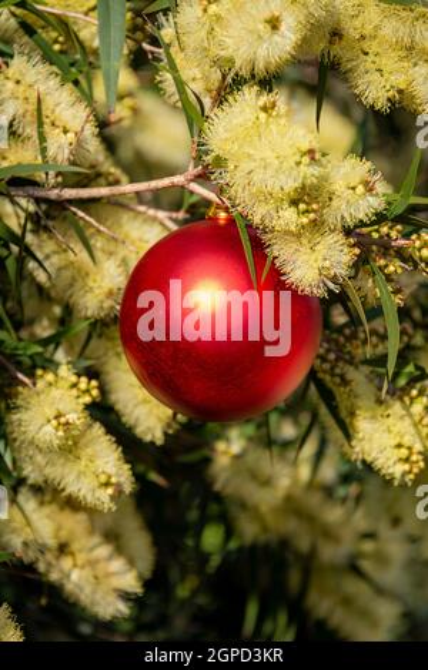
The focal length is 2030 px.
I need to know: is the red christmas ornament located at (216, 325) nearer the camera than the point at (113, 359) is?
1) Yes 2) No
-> 1
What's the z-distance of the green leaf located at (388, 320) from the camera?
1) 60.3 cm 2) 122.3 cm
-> 1
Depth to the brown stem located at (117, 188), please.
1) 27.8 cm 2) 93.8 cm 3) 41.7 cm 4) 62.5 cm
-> 4
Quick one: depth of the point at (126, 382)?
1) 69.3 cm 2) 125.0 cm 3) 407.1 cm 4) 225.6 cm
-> 1
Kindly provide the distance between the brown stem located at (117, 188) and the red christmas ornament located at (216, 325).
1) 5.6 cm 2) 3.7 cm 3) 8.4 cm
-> 1
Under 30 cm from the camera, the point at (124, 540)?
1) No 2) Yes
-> 1
